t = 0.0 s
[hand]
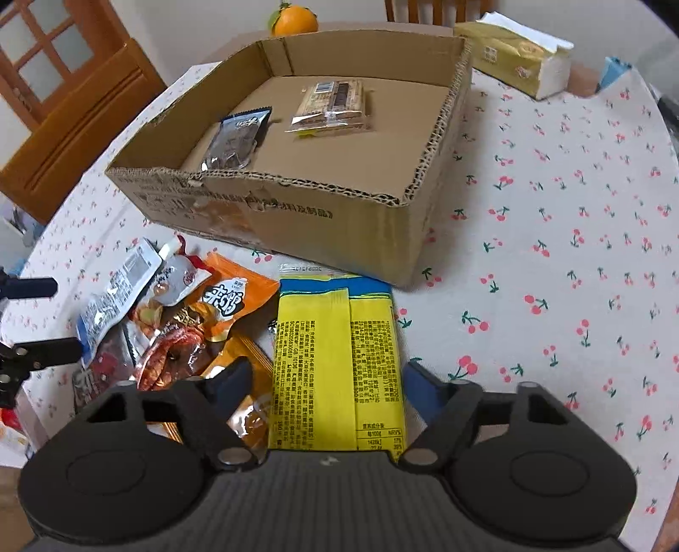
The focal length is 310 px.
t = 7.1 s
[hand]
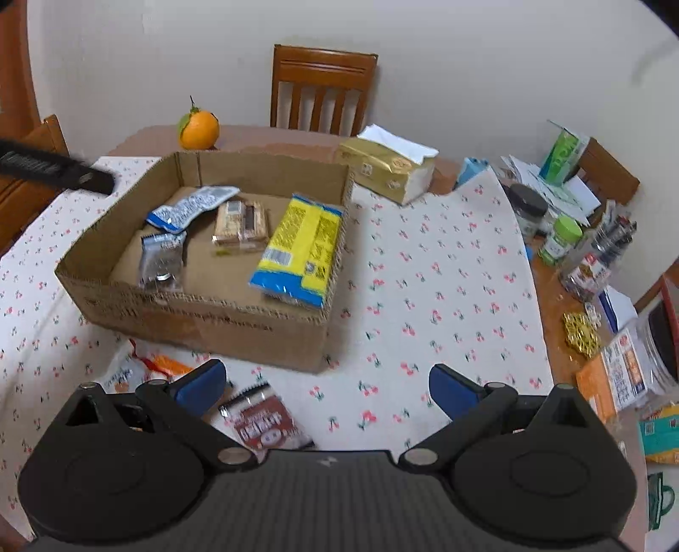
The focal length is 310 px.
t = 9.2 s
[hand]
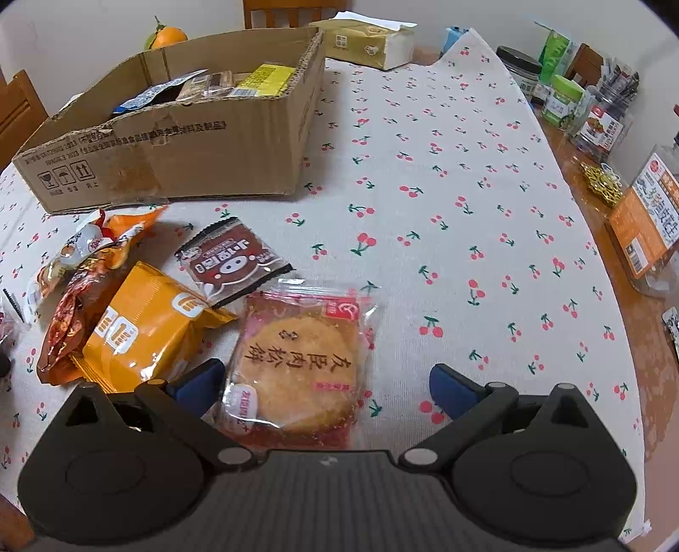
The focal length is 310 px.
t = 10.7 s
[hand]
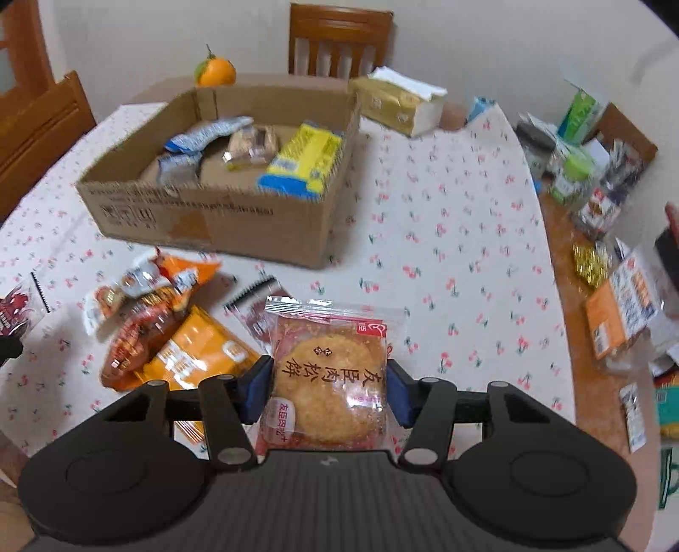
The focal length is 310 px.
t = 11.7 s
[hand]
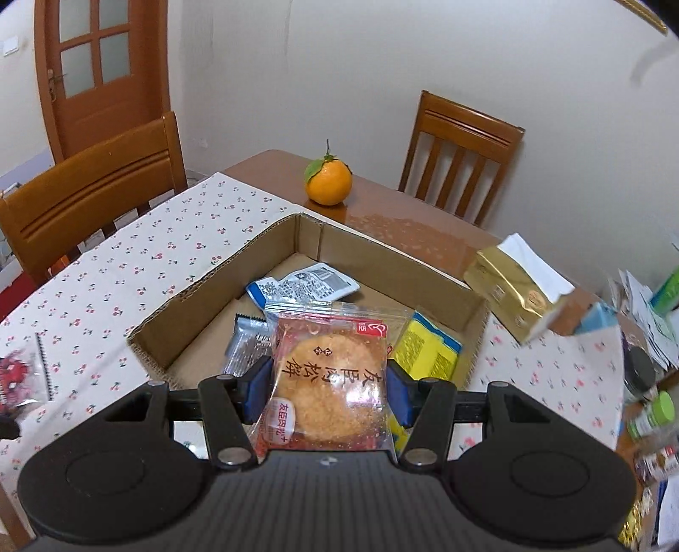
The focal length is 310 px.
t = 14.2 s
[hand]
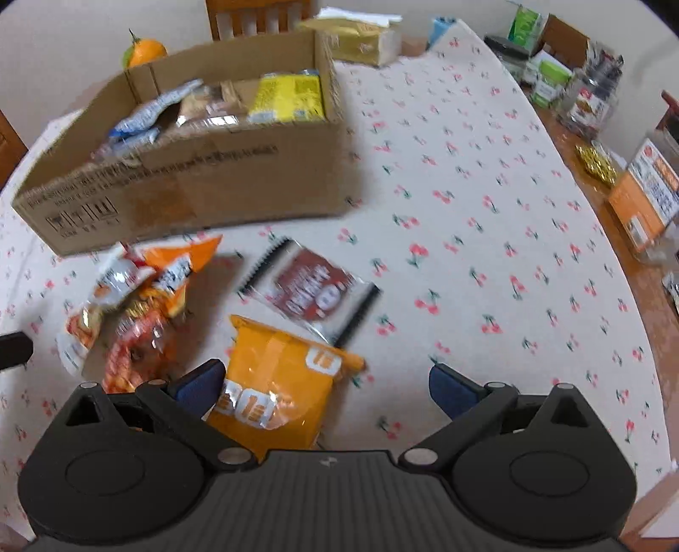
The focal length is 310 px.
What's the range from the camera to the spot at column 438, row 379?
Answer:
12.2 cm
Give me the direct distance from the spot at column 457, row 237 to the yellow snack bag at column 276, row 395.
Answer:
16.3 cm
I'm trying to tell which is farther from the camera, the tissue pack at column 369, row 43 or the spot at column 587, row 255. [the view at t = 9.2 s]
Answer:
The tissue pack at column 369, row 43
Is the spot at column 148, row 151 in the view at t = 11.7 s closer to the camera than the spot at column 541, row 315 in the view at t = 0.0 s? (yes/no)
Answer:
No
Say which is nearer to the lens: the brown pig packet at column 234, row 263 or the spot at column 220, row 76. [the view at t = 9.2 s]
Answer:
The brown pig packet at column 234, row 263
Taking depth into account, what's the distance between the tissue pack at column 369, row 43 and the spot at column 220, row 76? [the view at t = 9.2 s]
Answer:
20.6 cm
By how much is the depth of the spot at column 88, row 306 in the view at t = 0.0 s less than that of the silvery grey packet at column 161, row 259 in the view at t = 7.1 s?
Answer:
5.3 cm
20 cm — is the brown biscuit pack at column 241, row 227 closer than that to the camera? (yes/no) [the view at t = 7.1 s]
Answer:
No
